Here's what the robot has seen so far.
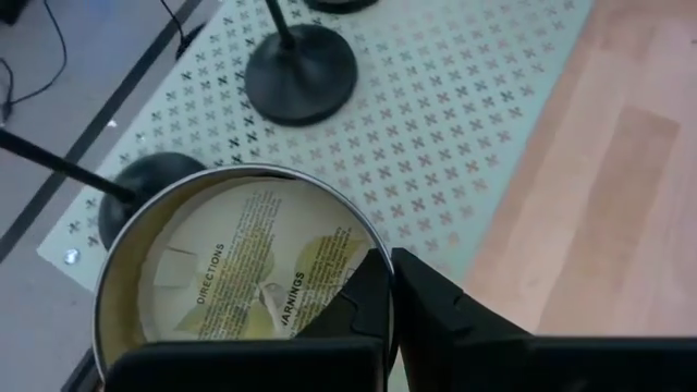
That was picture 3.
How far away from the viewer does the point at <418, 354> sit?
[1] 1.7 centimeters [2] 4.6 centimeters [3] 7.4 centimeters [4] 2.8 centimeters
[3] 7.4 centimeters
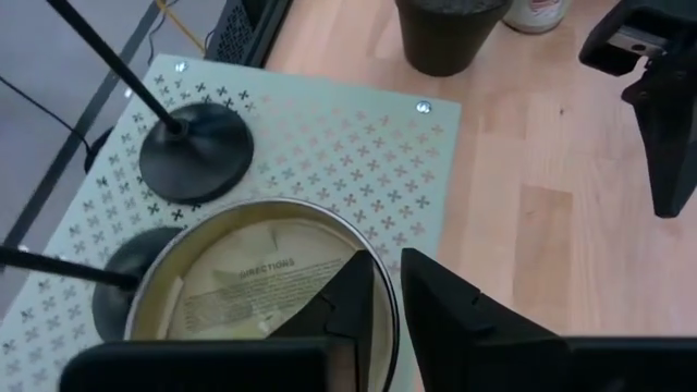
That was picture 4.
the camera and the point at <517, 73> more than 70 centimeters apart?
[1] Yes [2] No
[2] No
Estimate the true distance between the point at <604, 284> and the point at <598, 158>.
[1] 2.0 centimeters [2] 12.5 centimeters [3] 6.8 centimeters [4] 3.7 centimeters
[2] 12.5 centimeters
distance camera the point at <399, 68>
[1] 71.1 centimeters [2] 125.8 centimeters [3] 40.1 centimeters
[3] 40.1 centimeters
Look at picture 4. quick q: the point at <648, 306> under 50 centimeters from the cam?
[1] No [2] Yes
[2] Yes
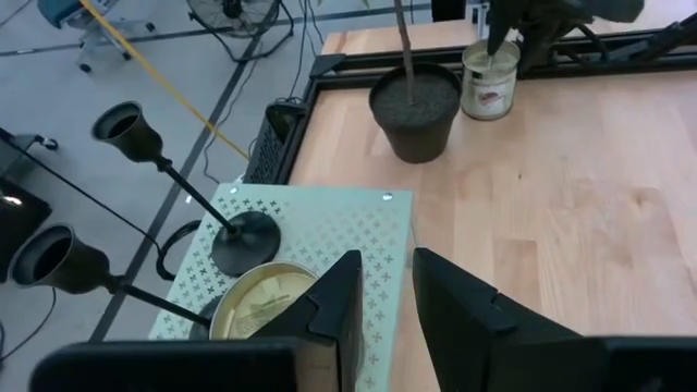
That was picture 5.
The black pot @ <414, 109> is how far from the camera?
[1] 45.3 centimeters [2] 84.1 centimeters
[1] 45.3 centimeters
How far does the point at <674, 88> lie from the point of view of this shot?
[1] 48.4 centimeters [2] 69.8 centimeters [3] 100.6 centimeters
[1] 48.4 centimeters
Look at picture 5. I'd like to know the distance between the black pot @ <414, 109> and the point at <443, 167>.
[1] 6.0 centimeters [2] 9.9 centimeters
[2] 9.9 centimeters
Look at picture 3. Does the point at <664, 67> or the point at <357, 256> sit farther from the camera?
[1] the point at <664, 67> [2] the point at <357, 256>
[1] the point at <664, 67>
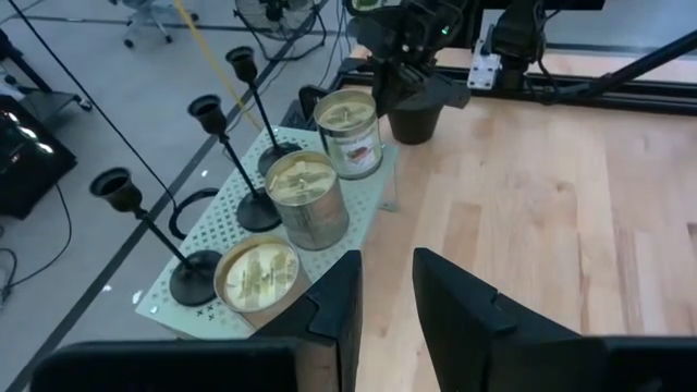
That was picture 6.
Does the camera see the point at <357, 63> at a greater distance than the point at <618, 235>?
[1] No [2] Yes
[2] Yes
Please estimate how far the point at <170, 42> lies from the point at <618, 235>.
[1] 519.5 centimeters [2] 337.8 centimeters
[2] 337.8 centimeters
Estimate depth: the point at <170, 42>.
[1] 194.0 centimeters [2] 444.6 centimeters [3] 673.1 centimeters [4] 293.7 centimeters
[4] 293.7 centimeters
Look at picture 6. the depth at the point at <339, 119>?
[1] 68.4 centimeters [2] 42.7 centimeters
[2] 42.7 centimeters
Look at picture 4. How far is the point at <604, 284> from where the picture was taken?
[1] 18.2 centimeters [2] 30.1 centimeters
[2] 30.1 centimeters
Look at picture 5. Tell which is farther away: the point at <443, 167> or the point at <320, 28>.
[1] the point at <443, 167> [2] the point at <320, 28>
[2] the point at <320, 28>
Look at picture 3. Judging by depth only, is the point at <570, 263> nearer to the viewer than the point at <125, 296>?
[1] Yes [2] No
[2] No
